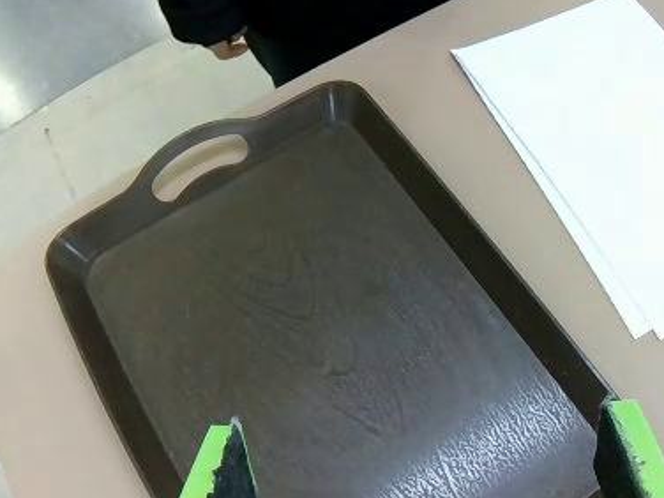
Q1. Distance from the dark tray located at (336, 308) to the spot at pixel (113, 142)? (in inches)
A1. approx. 51.6in

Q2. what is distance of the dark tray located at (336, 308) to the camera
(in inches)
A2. approx. 18.0in

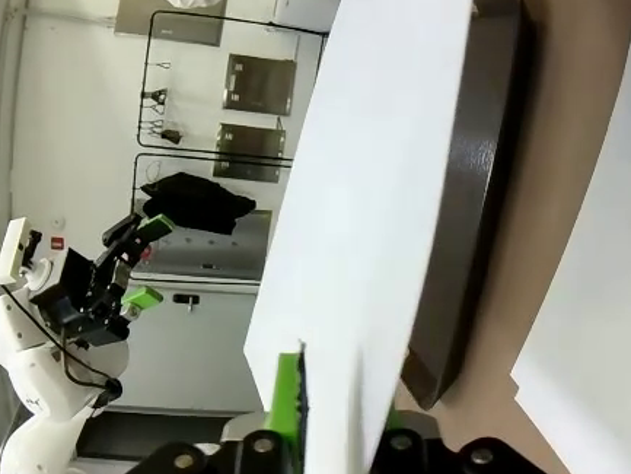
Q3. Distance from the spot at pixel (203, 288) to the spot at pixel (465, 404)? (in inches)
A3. approx. 168.4in

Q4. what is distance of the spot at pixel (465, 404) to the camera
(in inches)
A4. approx. 18.0in

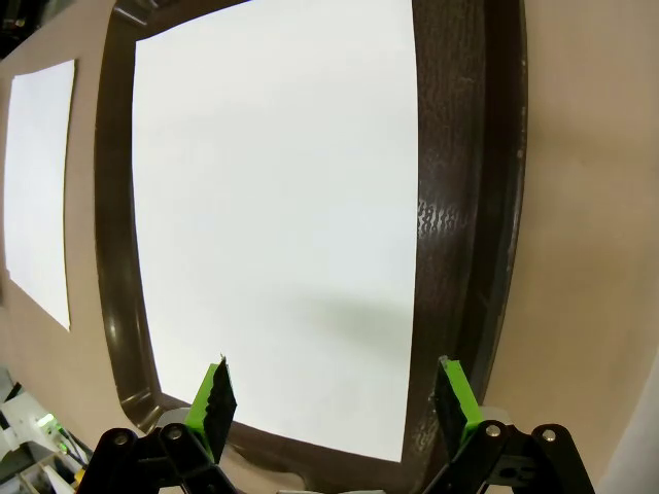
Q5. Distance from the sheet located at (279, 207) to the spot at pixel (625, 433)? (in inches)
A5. approx. 10.1in

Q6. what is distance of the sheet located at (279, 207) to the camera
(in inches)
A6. approx. 8.5in

